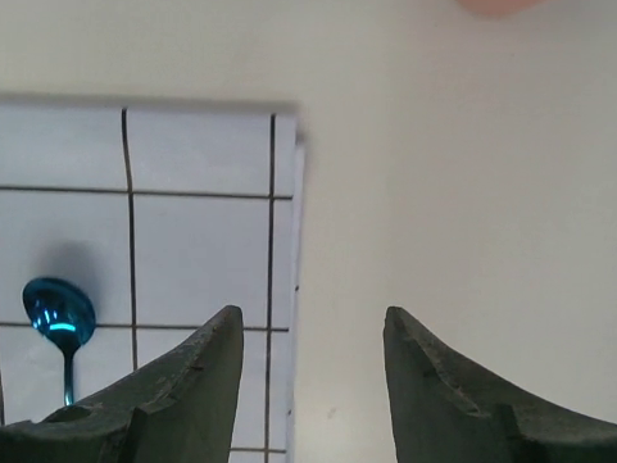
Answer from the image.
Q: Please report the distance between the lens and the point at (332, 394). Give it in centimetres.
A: 32.0
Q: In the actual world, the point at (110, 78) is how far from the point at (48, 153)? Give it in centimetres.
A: 5.6
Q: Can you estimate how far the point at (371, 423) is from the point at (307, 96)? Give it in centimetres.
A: 21.2
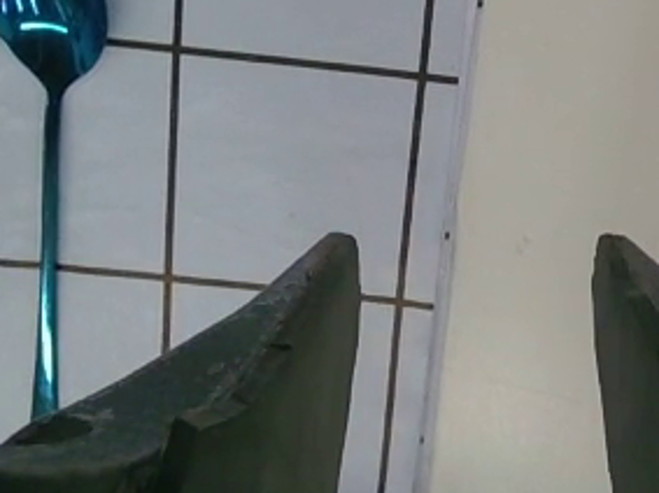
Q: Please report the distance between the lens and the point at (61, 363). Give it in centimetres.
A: 35.6
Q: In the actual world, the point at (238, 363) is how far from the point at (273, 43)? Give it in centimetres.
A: 22.6
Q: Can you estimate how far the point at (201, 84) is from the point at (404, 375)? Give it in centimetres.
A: 12.7
